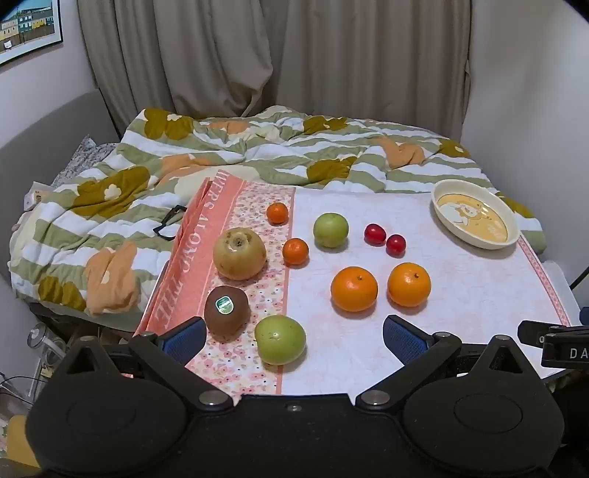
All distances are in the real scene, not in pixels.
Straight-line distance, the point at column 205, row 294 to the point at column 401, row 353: 29.5 cm.
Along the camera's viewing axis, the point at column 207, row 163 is 94.9 cm out.
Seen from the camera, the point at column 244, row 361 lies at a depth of 29.3 cm.
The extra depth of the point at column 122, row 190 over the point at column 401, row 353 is 73.3 cm.
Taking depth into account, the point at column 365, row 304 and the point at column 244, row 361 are 15.5 cm apart.
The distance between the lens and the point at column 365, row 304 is 31.4 cm.
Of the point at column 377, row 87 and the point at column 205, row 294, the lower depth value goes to the point at column 205, row 294.
